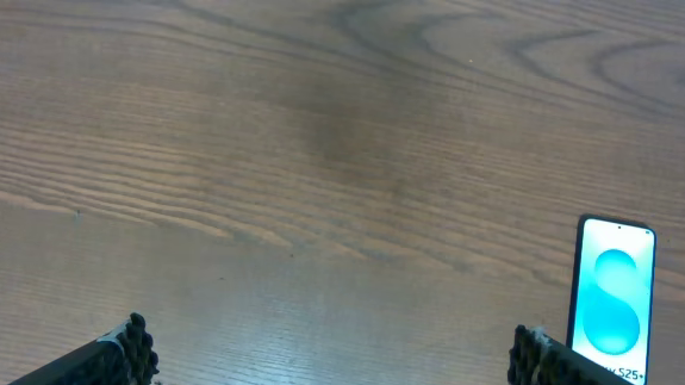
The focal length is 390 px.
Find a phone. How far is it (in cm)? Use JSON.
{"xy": [612, 275], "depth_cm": 37.9}
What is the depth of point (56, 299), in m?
0.368
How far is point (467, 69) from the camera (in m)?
0.417
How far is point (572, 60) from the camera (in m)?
0.422
